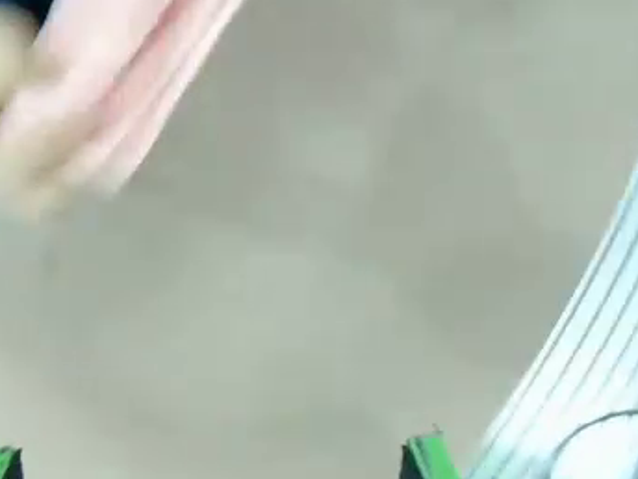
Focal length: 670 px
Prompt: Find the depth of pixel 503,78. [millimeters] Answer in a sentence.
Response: The camera sees pixel 503,78 at a depth of 672 mm.

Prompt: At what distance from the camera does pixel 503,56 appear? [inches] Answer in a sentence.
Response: Pixel 503,56 appears at a camera distance of 26.4 in.

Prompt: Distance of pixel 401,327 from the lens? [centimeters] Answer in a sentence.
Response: The estimated depth of pixel 401,327 from the camera is 67.6 cm.

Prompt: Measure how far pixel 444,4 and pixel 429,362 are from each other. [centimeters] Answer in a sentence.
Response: A straight line from pixel 444,4 to pixel 429,362 would be 36.9 cm long.

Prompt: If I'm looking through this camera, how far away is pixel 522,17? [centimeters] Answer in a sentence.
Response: The range from the camera to pixel 522,17 is 67.1 cm.

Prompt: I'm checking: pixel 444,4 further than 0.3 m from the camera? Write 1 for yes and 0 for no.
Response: 1

